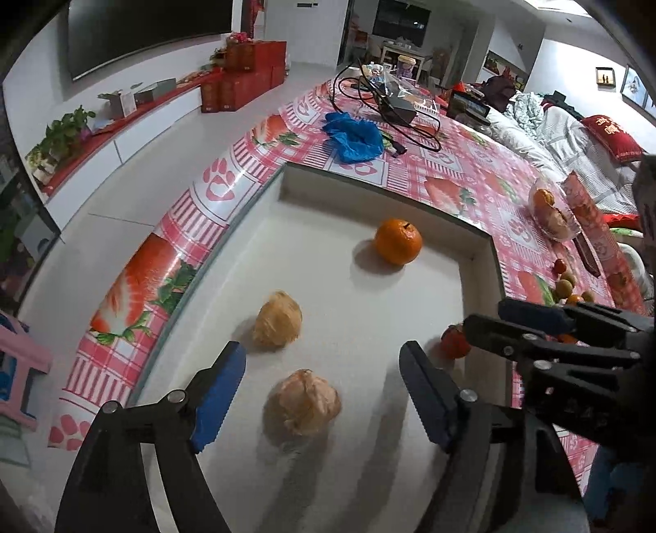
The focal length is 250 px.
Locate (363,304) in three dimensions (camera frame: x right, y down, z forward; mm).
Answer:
(29, 17, 174)

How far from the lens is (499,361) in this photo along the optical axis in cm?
13.7

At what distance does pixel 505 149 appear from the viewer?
490mm

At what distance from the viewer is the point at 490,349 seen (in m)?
0.107

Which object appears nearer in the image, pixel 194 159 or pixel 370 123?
pixel 370 123

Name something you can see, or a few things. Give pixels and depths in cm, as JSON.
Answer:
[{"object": "shallow white tray", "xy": [357, 328], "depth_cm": 16.3}]

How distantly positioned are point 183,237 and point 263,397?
0.129 metres

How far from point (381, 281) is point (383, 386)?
7.9cm

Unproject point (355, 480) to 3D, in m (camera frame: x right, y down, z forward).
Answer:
(0.019, 0.113, 0.108)

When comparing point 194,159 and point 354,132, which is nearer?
point 354,132

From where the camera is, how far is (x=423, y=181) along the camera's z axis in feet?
0.938

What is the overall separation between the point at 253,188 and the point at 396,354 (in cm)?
19.6

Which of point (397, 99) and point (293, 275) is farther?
point (397, 99)

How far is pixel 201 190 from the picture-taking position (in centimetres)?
18.3

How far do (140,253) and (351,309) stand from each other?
14.8cm

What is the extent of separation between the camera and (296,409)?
0.364 ft

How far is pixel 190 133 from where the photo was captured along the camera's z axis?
1.315m

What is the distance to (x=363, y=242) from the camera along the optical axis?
20.6 centimetres
